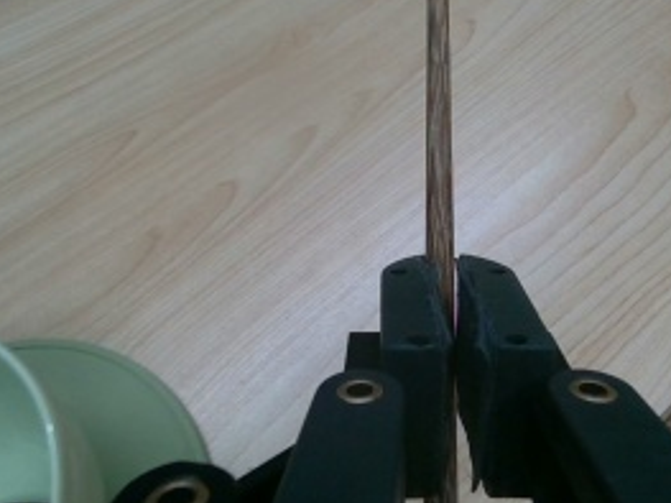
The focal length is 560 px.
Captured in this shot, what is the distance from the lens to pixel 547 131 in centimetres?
33.9

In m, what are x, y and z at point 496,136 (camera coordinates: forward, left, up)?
(0.339, -0.101, 0.071)

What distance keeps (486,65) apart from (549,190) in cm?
10.5

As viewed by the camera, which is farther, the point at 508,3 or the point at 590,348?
the point at 508,3

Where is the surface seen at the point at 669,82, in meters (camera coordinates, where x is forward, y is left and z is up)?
(0.354, -0.224, 0.113)

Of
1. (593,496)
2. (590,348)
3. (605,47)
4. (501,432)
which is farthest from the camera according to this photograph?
(605,47)

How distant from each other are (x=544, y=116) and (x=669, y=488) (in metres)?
0.329

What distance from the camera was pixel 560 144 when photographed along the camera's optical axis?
33.4cm

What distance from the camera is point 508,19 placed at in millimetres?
388

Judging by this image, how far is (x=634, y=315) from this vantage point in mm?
272

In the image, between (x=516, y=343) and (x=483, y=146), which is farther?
(x=483, y=146)

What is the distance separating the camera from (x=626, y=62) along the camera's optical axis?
364 mm

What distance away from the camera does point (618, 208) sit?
1.009 ft

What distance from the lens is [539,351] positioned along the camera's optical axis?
76 millimetres

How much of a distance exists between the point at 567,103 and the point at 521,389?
1.054 feet

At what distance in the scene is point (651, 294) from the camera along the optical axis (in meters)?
0.277

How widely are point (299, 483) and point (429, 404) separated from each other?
0.030m

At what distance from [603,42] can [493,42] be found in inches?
3.06

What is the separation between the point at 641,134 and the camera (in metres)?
0.334

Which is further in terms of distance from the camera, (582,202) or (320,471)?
(582,202)

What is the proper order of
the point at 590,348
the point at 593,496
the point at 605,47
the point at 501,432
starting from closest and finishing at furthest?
the point at 593,496 < the point at 501,432 < the point at 590,348 < the point at 605,47

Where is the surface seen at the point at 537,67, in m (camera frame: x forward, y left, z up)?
(0.365, -0.136, 0.124)

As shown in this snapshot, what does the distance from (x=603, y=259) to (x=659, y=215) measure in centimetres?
4.8
